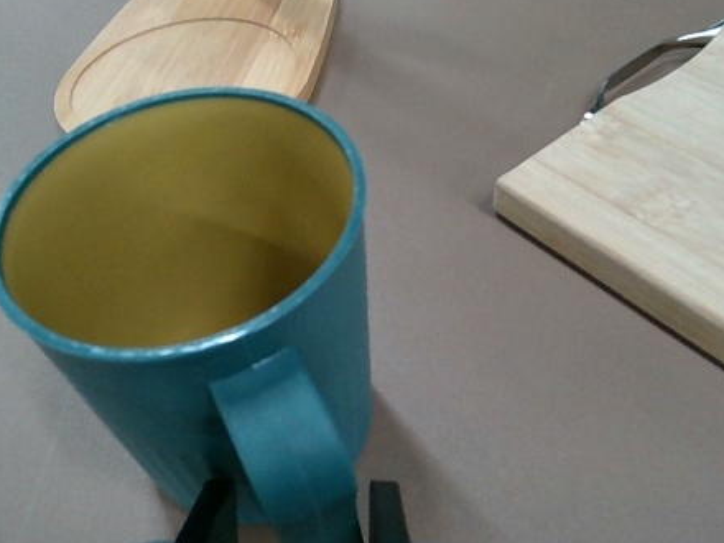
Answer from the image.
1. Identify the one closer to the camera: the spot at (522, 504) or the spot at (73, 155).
The spot at (73, 155).
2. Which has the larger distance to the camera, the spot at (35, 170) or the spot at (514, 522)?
The spot at (514, 522).
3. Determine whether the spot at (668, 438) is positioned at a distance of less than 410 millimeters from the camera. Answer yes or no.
Yes.
